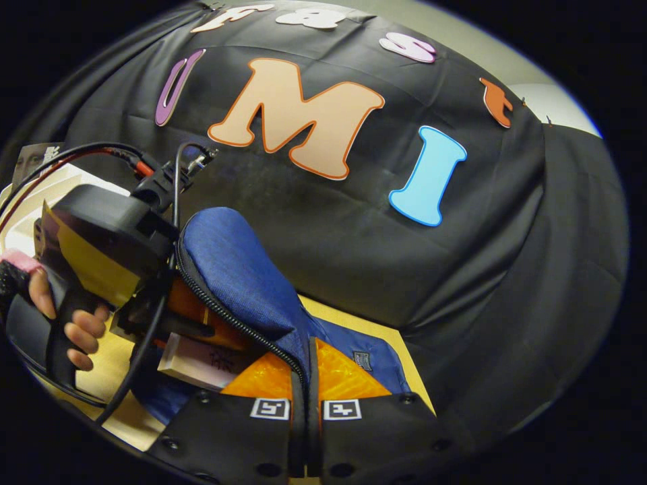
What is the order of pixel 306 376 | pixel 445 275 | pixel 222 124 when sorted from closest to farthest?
pixel 306 376 < pixel 222 124 < pixel 445 275

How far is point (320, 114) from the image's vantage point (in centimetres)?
43.1

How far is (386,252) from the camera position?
55.9 cm

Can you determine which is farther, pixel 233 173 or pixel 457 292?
pixel 457 292

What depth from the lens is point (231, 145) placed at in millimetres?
460

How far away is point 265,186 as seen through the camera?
0.503m

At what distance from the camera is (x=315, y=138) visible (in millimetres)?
458

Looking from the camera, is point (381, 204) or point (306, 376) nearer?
point (306, 376)

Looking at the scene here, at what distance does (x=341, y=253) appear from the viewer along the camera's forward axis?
1.835 feet

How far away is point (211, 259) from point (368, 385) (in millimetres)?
109

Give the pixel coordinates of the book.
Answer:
[200,354]

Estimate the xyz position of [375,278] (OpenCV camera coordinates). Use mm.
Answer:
(146, 113, 581)

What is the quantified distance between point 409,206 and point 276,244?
14.45 inches

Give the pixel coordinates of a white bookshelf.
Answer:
(27, 196)

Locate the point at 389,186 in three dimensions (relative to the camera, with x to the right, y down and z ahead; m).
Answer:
(0.169, -0.159, 0.508)

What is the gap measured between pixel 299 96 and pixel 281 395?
0.589 meters

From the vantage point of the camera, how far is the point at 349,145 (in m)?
0.471

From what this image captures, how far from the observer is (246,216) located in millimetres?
529

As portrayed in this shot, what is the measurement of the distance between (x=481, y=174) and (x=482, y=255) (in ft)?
0.957
